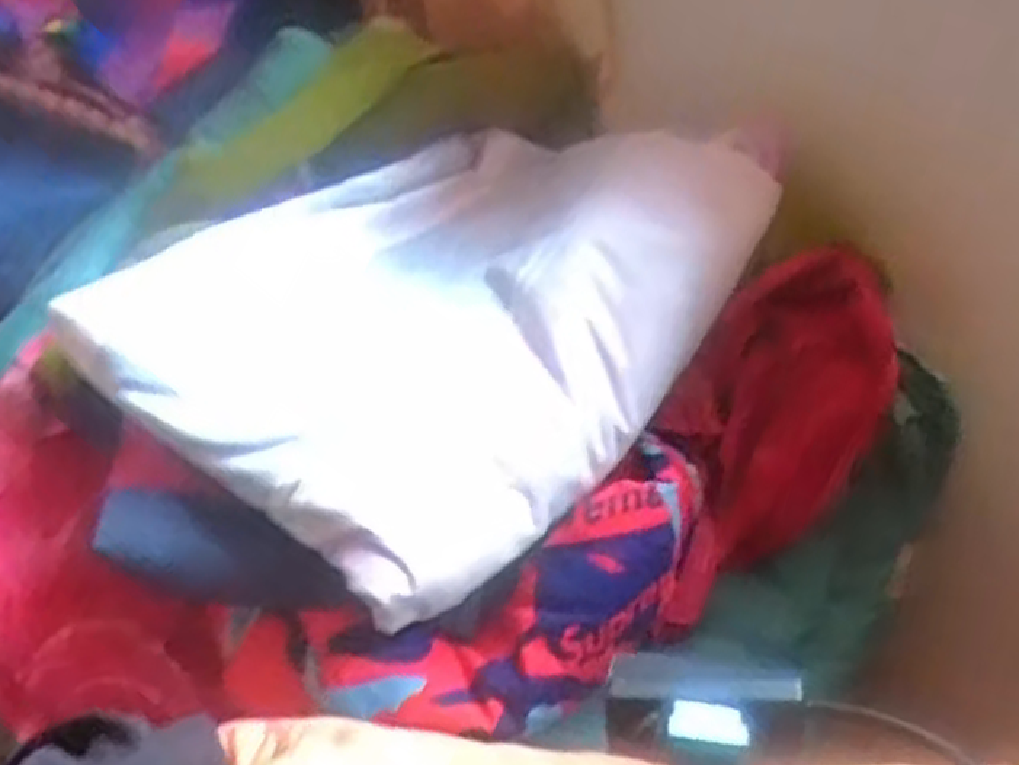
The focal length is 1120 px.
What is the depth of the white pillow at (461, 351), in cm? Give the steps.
Edge pixels: (163, 444), (777, 145)
True size ≈ 45.8 cm
Size in pixels = √((777 − 163)² + (444 − 145)²) = 683 px
Depth = focal length × true size ÷ size in pixels = 1120 × 45.8 ÷ 683 = 75.1 cm
